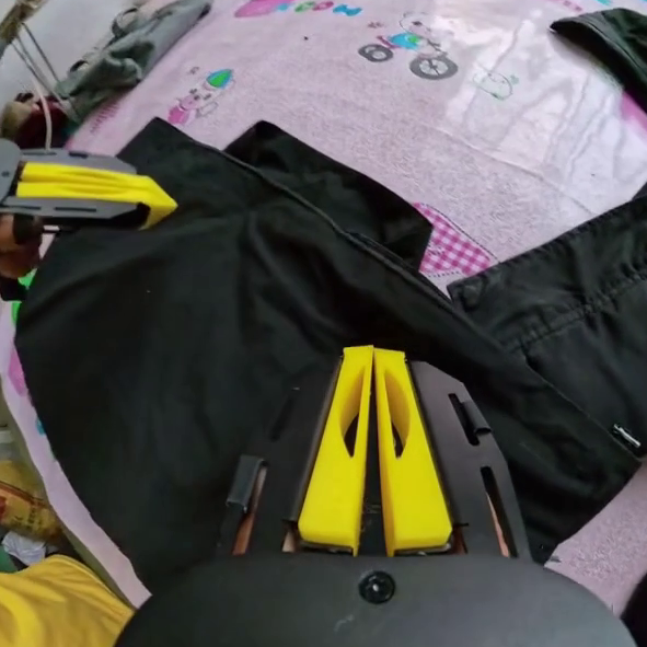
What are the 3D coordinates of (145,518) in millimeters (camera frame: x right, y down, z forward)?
(-155, 154, 201)

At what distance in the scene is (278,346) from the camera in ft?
0.65

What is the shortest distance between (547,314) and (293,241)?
0.18 m

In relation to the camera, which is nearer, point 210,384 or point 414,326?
point 414,326

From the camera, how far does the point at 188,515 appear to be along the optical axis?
0.19 m

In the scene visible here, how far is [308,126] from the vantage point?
26.4 centimetres

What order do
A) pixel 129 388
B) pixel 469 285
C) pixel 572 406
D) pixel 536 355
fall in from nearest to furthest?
pixel 572 406, pixel 536 355, pixel 469 285, pixel 129 388

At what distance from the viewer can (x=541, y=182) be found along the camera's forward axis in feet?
0.64

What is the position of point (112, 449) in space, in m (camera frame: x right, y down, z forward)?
(-0.188, 0.103, 0.220)

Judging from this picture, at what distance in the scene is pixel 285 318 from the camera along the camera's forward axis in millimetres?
200

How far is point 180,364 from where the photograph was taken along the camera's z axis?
21.7cm

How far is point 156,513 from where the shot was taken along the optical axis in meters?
0.20

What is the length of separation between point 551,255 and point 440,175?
10.6 cm

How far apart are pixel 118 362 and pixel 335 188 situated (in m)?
0.23

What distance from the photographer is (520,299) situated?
172 millimetres

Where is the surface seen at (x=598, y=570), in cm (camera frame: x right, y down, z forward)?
(21.2, 19.5, 12.2)

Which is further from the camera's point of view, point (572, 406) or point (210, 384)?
point (210, 384)

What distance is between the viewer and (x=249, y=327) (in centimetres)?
20.6

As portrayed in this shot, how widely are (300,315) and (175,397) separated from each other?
0.371ft

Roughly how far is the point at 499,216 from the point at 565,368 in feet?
0.40

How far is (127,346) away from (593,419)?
1.107 ft

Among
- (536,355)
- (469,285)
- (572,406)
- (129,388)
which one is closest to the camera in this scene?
(572,406)

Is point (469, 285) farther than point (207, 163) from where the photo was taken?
No
